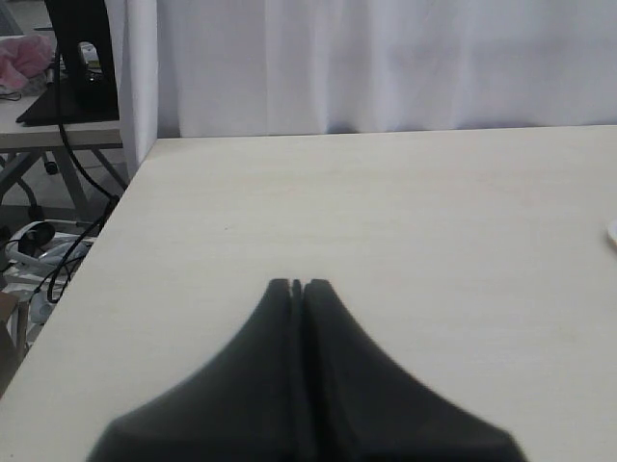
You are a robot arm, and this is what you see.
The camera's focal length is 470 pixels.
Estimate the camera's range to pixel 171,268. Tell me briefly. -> Depth: 0.445 m.
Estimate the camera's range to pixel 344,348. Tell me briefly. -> Depth: 0.084 m.
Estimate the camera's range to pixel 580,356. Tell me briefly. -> Depth: 0.329 m.
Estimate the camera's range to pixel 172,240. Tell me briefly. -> Depth: 0.484 m.
